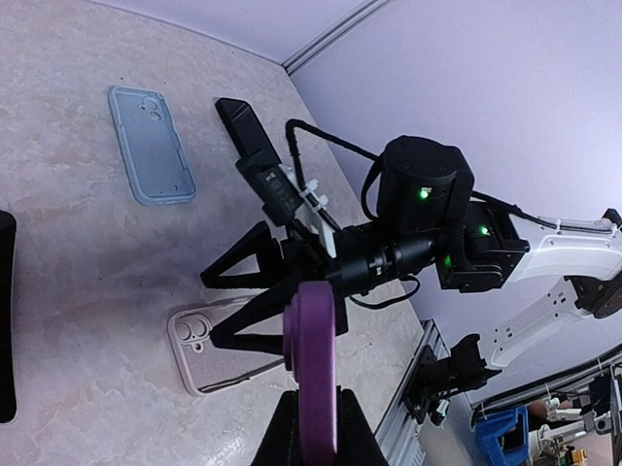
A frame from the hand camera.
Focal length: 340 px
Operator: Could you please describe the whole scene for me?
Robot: A robot arm with a black gripper and green lights reaches over a pale, marbled table. Items that look like phone cases lie on the table, and a purple object stands out near the bottom of the view. Pale walls surround the work area, and some clutter can be seen at the lower right.
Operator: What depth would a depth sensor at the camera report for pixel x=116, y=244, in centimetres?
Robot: 26.0cm
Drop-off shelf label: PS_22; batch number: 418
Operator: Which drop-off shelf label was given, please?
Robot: The drop-off shelf label given is PS_22.
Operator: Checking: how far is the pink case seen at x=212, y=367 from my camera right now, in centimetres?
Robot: 28.2cm
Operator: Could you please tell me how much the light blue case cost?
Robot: I'm sorry, but the photo doesn't show what the light blue case cost.
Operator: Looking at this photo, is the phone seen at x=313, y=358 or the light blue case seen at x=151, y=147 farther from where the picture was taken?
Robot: the light blue case
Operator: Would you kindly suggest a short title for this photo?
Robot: Robot Arm at a Work Table
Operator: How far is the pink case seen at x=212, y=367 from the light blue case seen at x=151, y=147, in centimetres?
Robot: 23.3cm
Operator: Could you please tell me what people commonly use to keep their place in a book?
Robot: A bookmark
